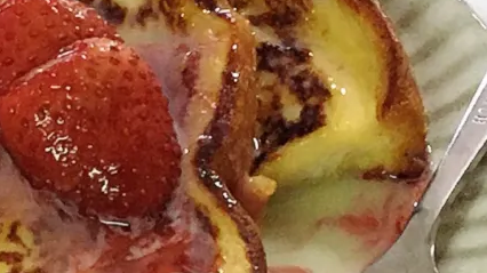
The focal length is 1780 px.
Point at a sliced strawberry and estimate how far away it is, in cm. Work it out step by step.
Pixel: (95, 129)
Endpoints: (26, 74), (168, 198)
Apparent size = sqrt((168 - 26)^2 + (198 - 74)^2) = 189 px
Actual size ≈ 3.7 cm
Distance = focal length * actual size / apparent size = 1780 * 3.7 / 189 = 34.8 cm
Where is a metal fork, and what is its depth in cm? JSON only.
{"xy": [410, 269], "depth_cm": 35.5}
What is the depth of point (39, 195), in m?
0.357
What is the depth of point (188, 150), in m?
0.361
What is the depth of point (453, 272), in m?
0.358
